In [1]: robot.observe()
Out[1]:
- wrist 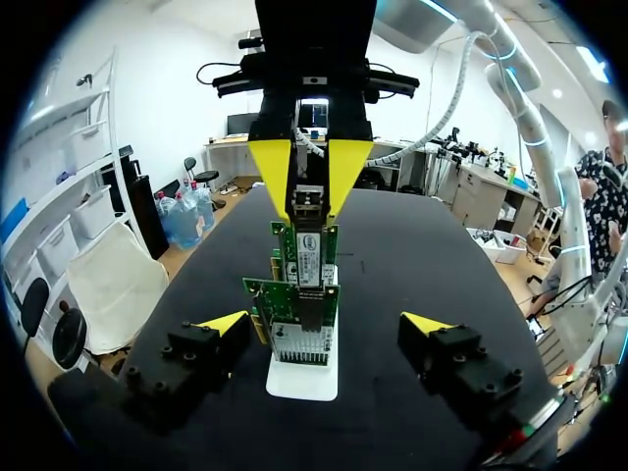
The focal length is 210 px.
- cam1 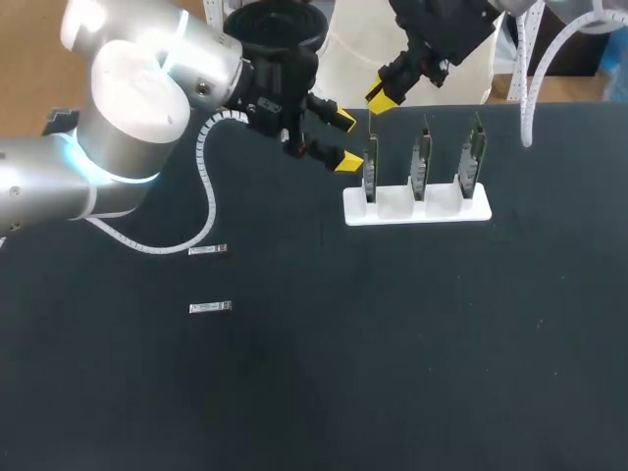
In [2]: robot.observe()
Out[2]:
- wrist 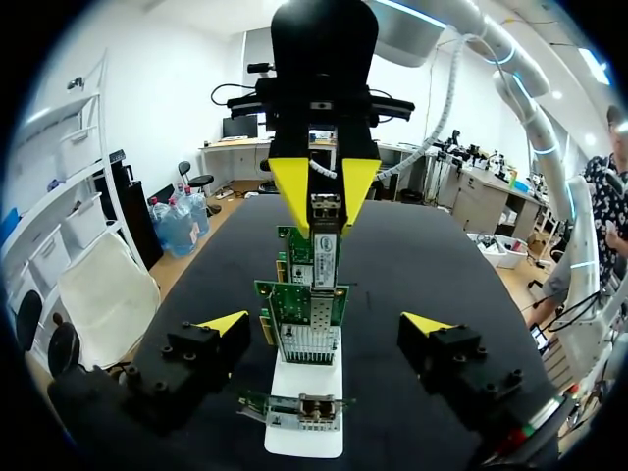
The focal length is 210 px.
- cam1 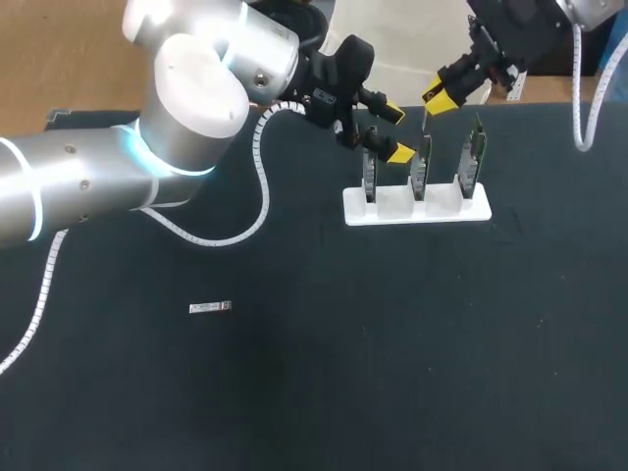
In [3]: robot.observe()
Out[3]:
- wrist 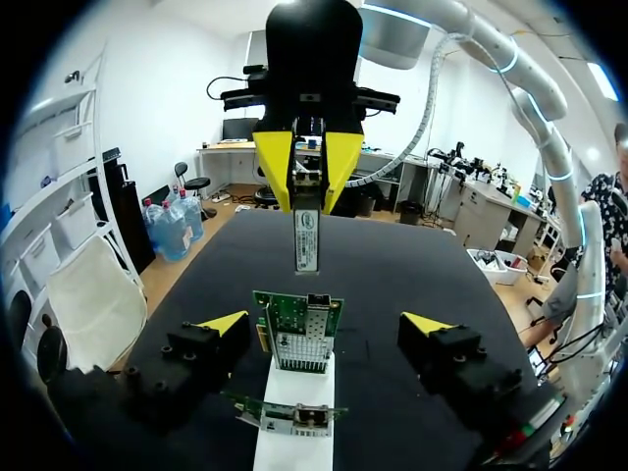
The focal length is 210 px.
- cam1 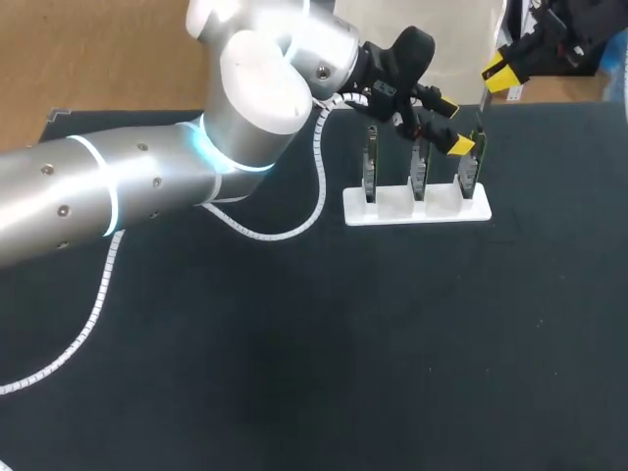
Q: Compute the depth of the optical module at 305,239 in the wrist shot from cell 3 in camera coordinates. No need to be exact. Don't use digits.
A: eleven centimetres
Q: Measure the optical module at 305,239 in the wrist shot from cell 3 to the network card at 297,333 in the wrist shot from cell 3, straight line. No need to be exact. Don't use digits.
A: ten centimetres
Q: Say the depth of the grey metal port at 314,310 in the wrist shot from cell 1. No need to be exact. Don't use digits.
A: thirteen centimetres
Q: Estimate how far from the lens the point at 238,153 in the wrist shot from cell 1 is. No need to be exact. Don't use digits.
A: two hundred ninety-seven centimetres
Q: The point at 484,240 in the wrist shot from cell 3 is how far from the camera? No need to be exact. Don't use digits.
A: one hundred fifty-three centimetres
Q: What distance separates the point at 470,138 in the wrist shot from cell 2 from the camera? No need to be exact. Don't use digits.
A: two hundred twenty centimetres
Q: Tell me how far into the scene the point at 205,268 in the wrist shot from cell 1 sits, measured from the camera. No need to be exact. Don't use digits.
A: thirty-four centimetres
